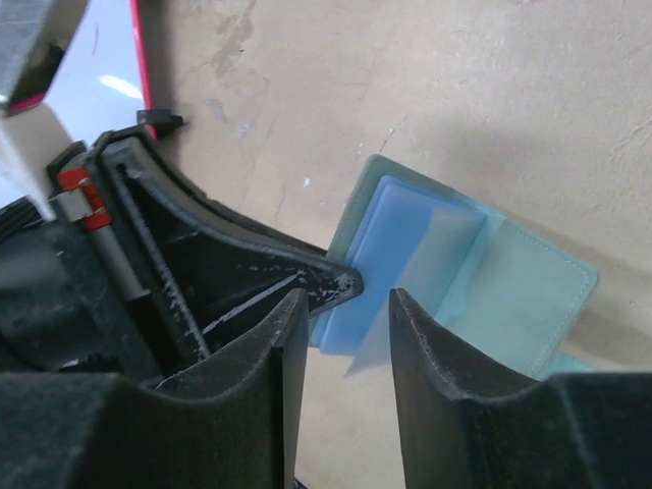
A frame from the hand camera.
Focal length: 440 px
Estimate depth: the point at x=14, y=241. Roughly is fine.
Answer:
0.16 m
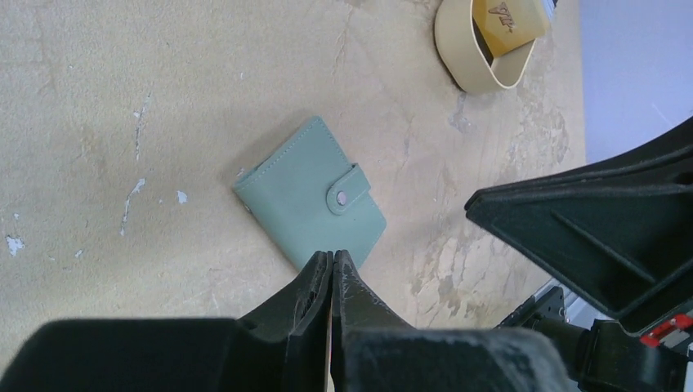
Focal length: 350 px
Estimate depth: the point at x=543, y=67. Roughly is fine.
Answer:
0.47 m
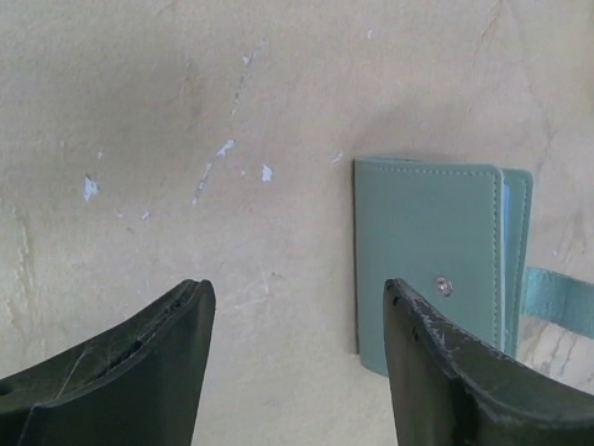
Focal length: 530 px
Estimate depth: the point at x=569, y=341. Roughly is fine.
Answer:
0.38 m
